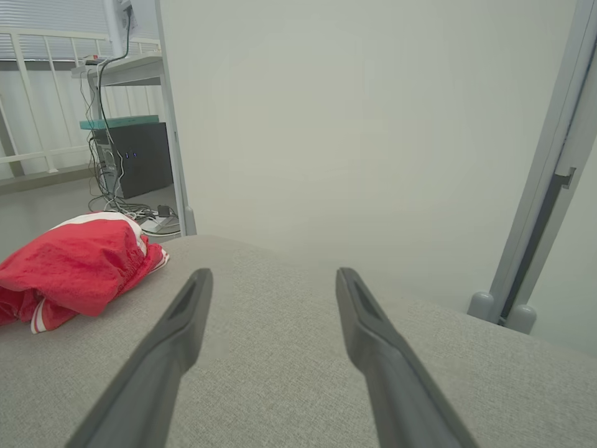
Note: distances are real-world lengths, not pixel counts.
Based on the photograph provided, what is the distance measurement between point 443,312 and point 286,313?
0.20m

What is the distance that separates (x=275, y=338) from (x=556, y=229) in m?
0.54

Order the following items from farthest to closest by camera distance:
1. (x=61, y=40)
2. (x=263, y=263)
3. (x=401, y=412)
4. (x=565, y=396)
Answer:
(x=61, y=40) > (x=263, y=263) > (x=565, y=396) > (x=401, y=412)

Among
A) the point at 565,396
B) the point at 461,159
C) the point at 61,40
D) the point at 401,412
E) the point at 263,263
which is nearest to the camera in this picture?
the point at 401,412

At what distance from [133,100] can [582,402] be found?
11.119 feet

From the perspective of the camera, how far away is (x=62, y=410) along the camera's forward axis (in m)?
0.23

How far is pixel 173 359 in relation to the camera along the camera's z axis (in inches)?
2.74

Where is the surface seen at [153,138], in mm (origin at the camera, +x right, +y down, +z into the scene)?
(-1037, -610, 2152)

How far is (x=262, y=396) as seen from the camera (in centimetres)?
24.8

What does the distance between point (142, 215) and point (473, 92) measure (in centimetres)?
160.9

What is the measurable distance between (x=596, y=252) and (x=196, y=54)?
1.01m

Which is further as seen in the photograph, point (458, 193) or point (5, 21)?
point (5, 21)

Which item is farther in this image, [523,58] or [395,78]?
[395,78]

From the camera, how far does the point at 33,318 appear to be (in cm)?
32.3

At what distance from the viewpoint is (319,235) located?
33.40 inches

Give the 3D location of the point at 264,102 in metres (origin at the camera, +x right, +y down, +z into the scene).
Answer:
(-0.091, -0.312, 0.818)

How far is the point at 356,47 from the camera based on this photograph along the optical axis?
2.153ft

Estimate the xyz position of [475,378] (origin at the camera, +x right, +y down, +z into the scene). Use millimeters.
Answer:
(159, 140, 280)

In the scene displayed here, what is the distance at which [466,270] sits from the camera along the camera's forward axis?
0.66m

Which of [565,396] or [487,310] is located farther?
[487,310]

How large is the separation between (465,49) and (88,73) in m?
1.78

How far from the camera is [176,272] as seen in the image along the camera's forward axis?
44.9 cm

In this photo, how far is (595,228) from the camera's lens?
20.74 inches
